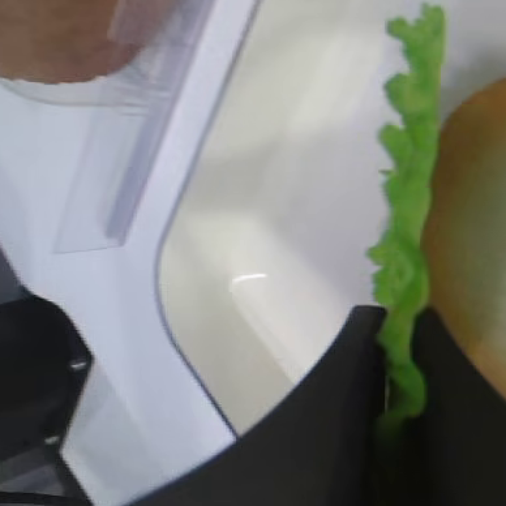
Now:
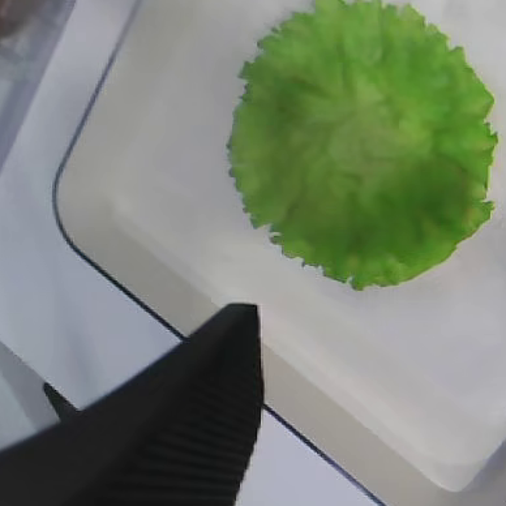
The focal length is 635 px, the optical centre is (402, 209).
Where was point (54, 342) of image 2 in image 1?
[179, 431]
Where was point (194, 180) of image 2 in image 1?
[329, 269]
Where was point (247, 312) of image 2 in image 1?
on the gripper
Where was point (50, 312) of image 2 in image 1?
[176, 395]
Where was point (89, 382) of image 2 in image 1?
hidden
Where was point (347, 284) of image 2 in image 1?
out of view
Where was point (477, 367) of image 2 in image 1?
out of view
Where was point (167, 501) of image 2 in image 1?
on the gripper
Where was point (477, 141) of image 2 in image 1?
out of view
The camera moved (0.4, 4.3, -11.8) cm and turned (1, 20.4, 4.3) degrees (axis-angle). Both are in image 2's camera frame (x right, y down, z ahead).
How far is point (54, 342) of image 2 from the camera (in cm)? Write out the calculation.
Same point in image 1: (179, 431)
Lens distortion: small
With the camera's turn undone = (179, 431) rotated by (-1, -20.4, -4.3) degrees = (-105, 524)
Shift in y = 524 − 342 = 182 px
Pixels from centre = 524 − 209 = 315 px
Depth = (focal length × move down − pixels from centre × move ahead) ÷ shift = (635 × 4.3 − 315 × (-11.8)) ÷ 182 = (2730.5 − (-3717)) ÷ 182 = 6447.5 ÷ 182 = 35.4 cm
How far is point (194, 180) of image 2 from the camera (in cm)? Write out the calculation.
Same point in image 1: (329, 269)
Lens distortion: small
With the camera's turn undone = (329, 269) rotated by (-1, -20.4, -4.3) degrees = (85, 303)
Shift in y = 303 − 180 = 123 px
Pixels from centre = 303 − 209 = 94 px
Depth = (focal length × move down − pixels from centre × move ahead) ÷ shift = (635 × 4.3 − 94 × (-11.8)) ÷ 123 = (2730.5 − (-1109.2)) ÷ 123 = 3839.7 ÷ 123 = 31.2 cm
